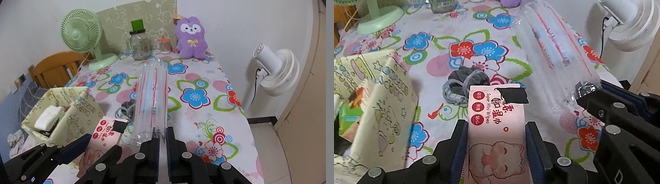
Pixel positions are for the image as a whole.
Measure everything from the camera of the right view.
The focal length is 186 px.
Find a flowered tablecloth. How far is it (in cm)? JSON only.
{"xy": [463, 36], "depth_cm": 41.3}
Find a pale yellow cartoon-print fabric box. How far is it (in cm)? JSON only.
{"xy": [384, 105], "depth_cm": 16.5}
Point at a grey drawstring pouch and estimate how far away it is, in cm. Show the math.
Position in the image: (463, 82)
Edges: (446, 101), (480, 69)
Size in the image = sqrt((480 - 446)^2 + (101 - 69)^2) = 47 px
Physical size ≈ 6.9 cm
Depth = focal length * physical size / size in the image = 186 * 6.9 / 47 = 27.3 cm
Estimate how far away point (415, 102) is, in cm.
25.8
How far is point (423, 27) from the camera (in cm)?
45.7
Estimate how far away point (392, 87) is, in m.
0.188
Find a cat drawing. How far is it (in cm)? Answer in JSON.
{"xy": [498, 160], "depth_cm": 10.5}
